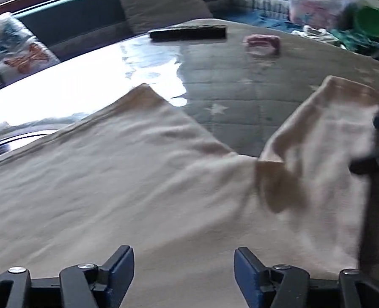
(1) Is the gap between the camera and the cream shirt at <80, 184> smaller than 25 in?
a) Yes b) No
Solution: a
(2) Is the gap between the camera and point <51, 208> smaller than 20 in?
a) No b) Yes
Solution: b
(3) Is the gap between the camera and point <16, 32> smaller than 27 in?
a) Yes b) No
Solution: b
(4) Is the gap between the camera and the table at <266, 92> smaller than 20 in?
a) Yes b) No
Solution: a
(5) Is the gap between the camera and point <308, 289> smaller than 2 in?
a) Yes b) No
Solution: b
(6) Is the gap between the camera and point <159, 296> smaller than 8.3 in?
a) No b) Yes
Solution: b
